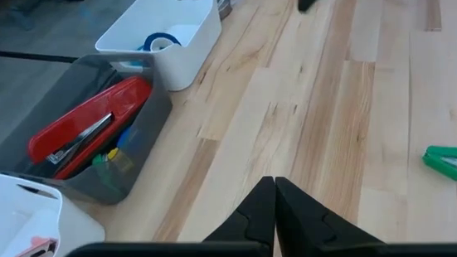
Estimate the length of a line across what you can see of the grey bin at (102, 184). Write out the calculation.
Real span ~ 15.6 cm
Edge pixels: (43, 98), (149, 151)
Apparent span = sqrt((149 - 43)**2 + (151 - 98)**2) = 119 px
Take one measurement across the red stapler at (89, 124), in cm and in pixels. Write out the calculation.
Real span ~ 5.7 cm
Edge pixels: (77, 107), (104, 145)
Apparent span = sqrt((104 - 77)**2 + (145 - 107)**2) = 47 px
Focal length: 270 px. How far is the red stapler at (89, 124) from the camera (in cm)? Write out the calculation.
Depth = focal length * real span / apparent span = 270 * 5.7 / 47 = 32.7 cm
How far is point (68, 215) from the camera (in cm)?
24.9
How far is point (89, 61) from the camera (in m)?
0.391
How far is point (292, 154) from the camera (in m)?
0.323
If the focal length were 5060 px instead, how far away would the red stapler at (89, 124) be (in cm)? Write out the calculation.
Depth = focal length * real span / apparent span = 5060 * 5.7 / 47 = 613.7 cm
